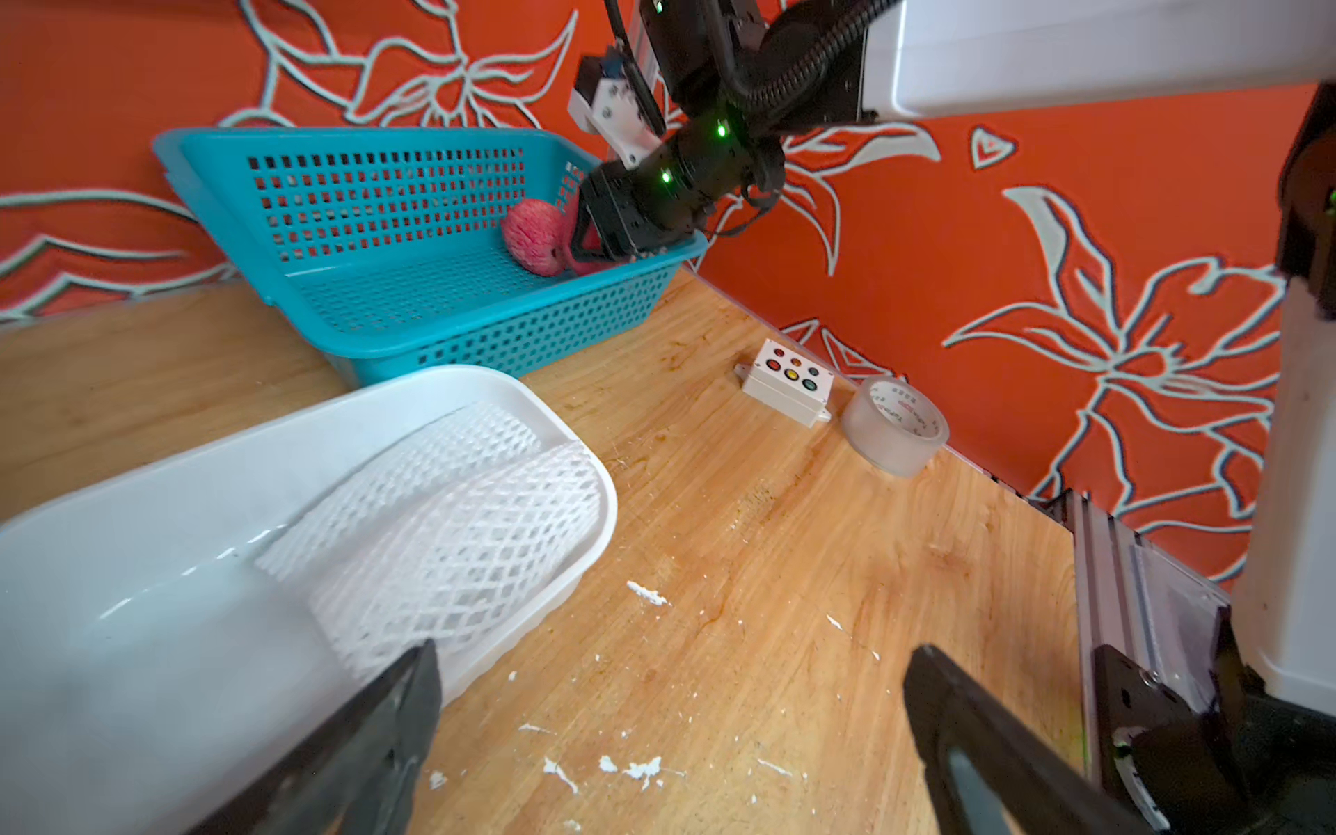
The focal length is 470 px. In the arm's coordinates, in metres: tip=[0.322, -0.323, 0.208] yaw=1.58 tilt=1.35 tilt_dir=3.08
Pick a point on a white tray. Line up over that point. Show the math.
White tray: pixel (155, 700)
Spot straight below the gripper: below the picture
Error right in the picture: about -0.185 m
Error up in the picture: about 0.040 m
Picture right, in the arm's axes = (cos(yaw), sin(yaw)) = (cos(1.58), sin(1.58)) = (-0.009, 1.000)
Picture up, in the arm's axes = (-sin(yaw), cos(yaw)) = (-1.000, -0.009)
Move = error right * picture right + error up * picture up = -0.185 * (-0.009, 1.000) + 0.040 * (-1.000, -0.009) = (-0.038, -0.185) m
New position = tip + move = (0.322, -0.323) + (-0.038, -0.185) = (0.284, -0.508) m
Length of the move = sqrt((-0.038)^2 + (-0.185)^2) = 0.189 m
Lined up before the move (within 0.02 m)? 0.189 >= 0.02, so no
